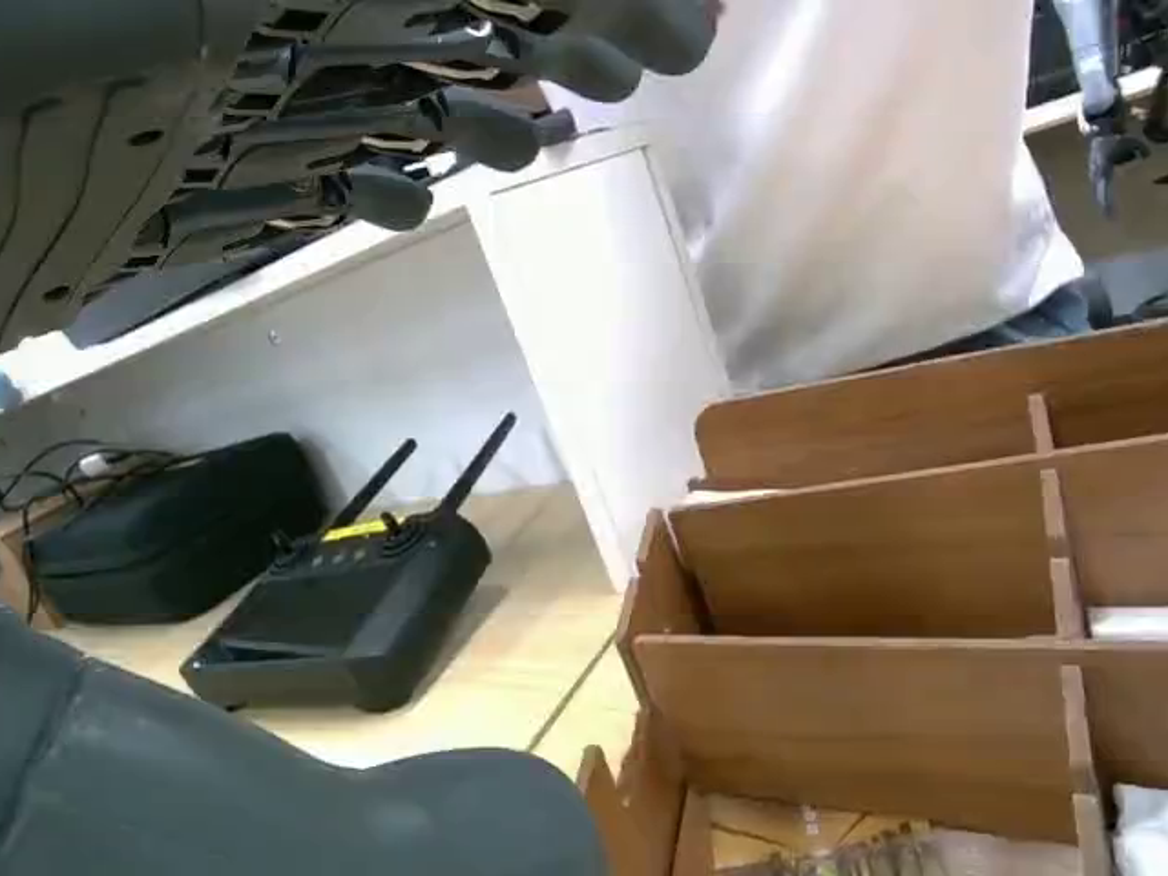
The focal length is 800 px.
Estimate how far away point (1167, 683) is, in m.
0.146
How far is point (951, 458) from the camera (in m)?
0.218
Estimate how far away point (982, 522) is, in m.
0.194
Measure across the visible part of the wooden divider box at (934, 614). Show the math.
Real size ≈ 11.5 cm
Opposite edges: (934, 362), (934, 820)
Size in the image = 820 - 362 = 458 px
